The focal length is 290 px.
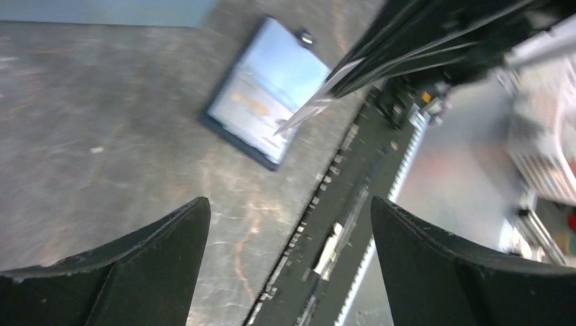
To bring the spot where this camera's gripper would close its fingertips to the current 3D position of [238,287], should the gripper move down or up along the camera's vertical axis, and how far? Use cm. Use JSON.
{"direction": "down", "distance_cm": 11.3}

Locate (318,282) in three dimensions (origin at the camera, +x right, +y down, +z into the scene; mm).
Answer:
(32, 147, 365)

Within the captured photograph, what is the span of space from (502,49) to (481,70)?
0.28 m

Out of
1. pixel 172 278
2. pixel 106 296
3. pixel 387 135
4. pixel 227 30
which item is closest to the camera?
pixel 106 296

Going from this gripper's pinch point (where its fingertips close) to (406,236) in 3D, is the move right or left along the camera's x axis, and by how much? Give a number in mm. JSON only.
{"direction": "right", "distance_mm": 41}

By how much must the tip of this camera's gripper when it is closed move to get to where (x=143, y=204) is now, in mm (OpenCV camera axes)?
(-135, 18, 119)

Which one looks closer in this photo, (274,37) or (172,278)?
(172,278)

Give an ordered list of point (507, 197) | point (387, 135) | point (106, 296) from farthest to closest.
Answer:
point (507, 197) > point (387, 135) > point (106, 296)

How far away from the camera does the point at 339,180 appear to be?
0.40 meters

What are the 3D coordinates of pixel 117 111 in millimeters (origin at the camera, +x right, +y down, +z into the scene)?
(-157, -47, 262)

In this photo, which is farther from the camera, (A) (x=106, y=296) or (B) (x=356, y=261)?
(B) (x=356, y=261)

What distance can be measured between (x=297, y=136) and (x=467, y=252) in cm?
29.7

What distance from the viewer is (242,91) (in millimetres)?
317

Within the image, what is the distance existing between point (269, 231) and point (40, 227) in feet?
0.67

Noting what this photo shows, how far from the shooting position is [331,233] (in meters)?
0.38

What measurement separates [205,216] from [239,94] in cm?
20.1

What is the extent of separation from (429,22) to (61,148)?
0.28 meters

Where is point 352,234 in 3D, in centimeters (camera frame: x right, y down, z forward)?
(8.1, 9.6, 39.9)

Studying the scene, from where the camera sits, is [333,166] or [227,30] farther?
[333,166]

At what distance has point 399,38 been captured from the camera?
0.436 feet

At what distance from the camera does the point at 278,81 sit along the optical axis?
1.125 feet

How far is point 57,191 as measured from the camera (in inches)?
9.25

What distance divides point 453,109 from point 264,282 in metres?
0.48

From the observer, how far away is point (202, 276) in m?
0.29

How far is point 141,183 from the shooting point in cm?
26.8

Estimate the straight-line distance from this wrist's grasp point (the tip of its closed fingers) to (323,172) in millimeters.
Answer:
239

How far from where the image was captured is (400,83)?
46.8 cm
